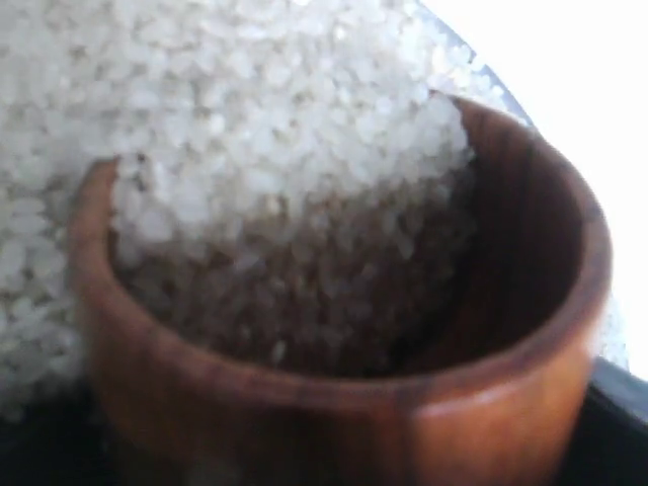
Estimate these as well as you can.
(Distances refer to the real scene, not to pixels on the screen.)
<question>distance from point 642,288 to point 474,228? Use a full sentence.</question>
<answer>Taking depth into account, point 642,288 and point 474,228 are 10.1cm apart.</answer>
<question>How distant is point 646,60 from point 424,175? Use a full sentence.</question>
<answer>The 3D distance between point 424,175 and point 646,60 comes to 12.2cm.</answer>
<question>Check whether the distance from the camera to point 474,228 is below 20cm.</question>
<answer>Yes.</answer>
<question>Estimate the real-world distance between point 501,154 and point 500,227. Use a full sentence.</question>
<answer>Between point 501,154 and point 500,227, the distance is 1.4cm.</answer>
